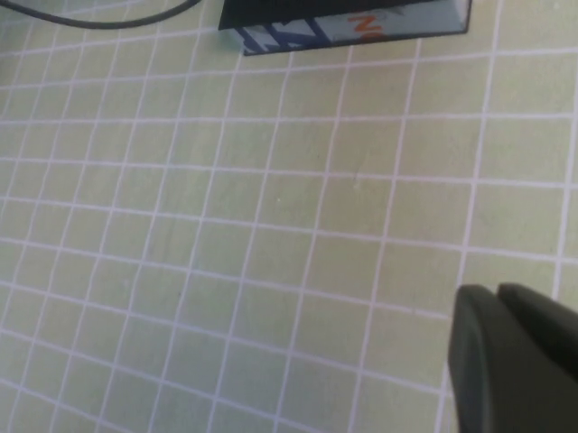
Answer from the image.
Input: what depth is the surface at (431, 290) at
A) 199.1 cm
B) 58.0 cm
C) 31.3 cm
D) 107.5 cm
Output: C) 31.3 cm
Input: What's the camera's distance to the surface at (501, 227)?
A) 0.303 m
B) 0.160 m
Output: A) 0.303 m
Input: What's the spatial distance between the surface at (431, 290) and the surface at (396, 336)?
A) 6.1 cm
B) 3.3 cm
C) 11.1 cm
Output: B) 3.3 cm
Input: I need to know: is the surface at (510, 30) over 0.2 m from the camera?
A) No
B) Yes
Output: B) Yes
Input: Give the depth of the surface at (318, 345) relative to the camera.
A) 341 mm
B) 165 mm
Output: A) 341 mm
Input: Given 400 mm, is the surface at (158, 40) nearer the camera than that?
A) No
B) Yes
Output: A) No
